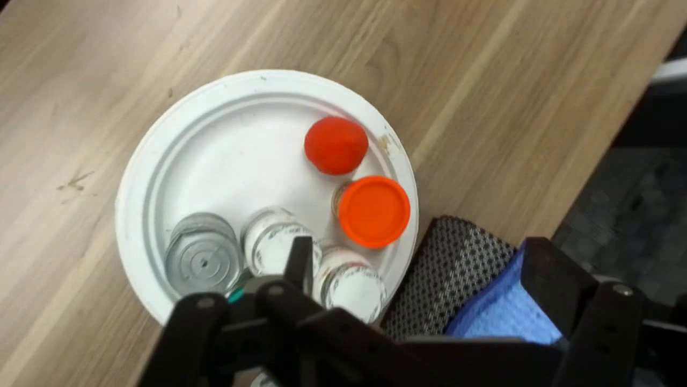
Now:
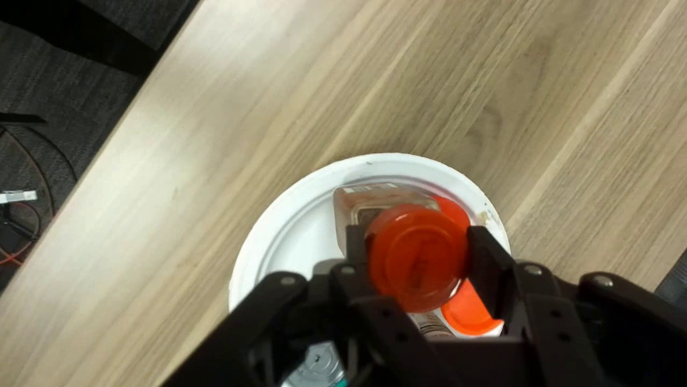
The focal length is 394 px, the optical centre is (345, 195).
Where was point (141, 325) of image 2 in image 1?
[16, 255]
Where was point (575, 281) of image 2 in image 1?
[483, 217]
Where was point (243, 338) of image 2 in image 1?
on the gripper
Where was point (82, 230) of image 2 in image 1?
out of view
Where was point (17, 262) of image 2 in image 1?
out of view
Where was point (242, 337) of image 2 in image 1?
on the gripper
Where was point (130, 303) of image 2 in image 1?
[2, 229]
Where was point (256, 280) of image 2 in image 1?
[146, 200]
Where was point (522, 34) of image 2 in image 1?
out of view
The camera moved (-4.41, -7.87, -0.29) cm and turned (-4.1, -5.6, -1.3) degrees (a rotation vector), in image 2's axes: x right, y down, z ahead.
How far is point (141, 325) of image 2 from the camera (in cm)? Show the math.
In image 1: (16, 255)
Lens distortion: small
Corrected for the turn = (16, 255) rotated by (4.1, 5.6, 1.3) degrees = (78, 217)
Disparity in y = 217 - 325 = -108 px
Pixels from centre = 217 - 195 = 22 px
Depth = (focal length · move down - pixels from centre · move ahead) / disparity = (394 · (-7.87) - 22 · (-0.29)) / (-108) = (-3100.78 - (-6.38)) / (-108) = -3094.4 / (-108) = 28.7 cm
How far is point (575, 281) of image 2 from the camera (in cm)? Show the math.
In image 1: (483, 217)
Lens distortion: small
Corrected for the turn = (483, 217) rotated by (4.1, 5.6, 1.3) degrees = (527, 193)
Disparity in y = 193 - 281 = -88 px
Pixels from centre = 193 - 195 = -2 px
Depth = (focal length · move down - pixels from centre · move ahead) / disparity = (394 · (-7.87) - (-2) · (-0.29)) / (-88) = (-3100.78 - 0.58) / (-88) = -3101.36 / (-88) = 35.2 cm
